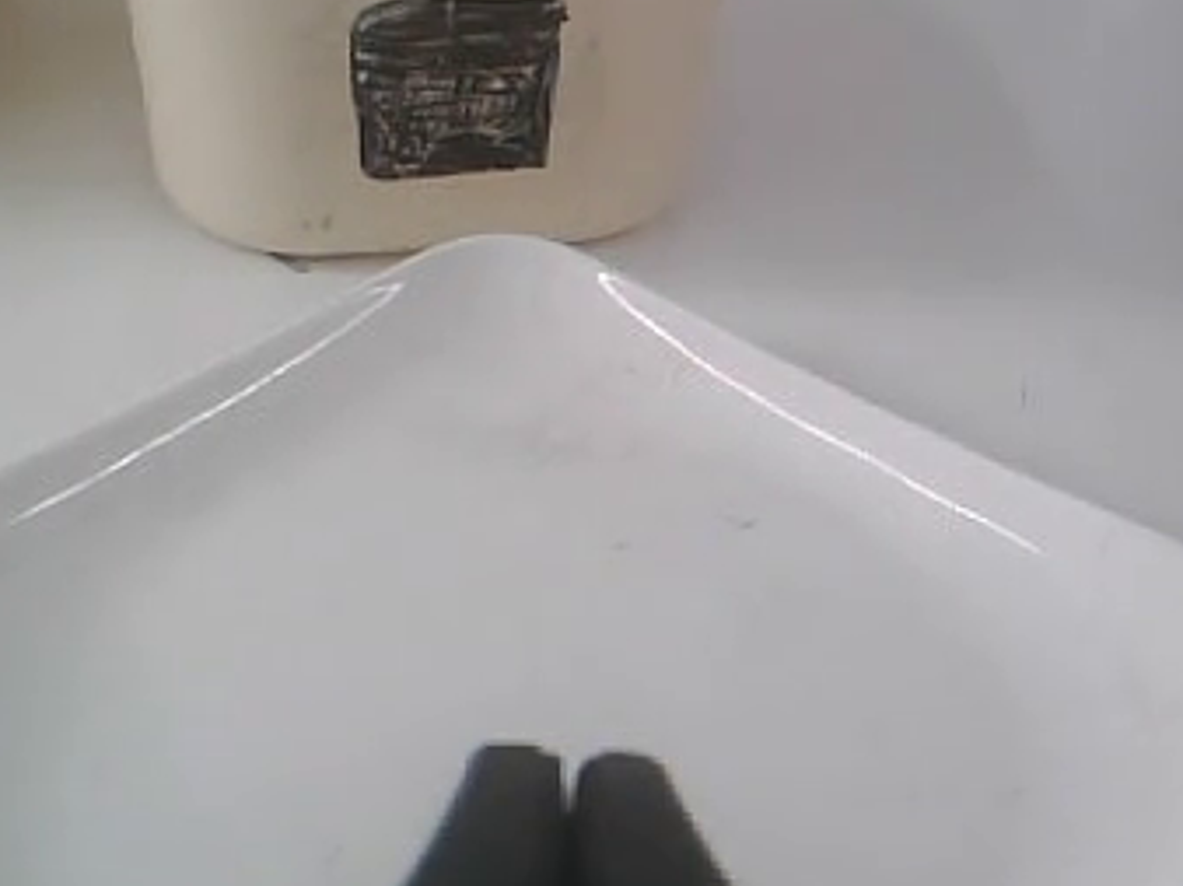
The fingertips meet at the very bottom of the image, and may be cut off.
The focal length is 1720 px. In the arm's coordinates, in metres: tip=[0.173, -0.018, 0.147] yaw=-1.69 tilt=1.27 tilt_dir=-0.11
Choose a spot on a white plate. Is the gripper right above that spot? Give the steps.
White plate: at (106, 737)
Spot straight below the gripper: below the image
Offset right in the image: about -0.089 m
Offset up in the image: about 0.158 m
Image right, in the arm's axes = (cos(yaw), sin(yaw)) = (cos(-1.69), sin(-1.69)) = (-0.119, -0.993)
Image up, in the arm's axes = (-sin(yaw), cos(yaw)) = (0.993, -0.119)
Move = offset right * image right + offset up * image up = -0.089 * (-0.119, -0.993) + 0.158 * (0.993, -0.119) = (0.167, 0.070) m
Goal = tip + move = (0.173, -0.018) + (0.167, 0.070) = (0.340, 0.052) m
Length of the move = sqrt(0.167^2 + 0.070^2) = 0.181 m
Lined up (within 0.02 m)? 0.181 >= 0.02, so no
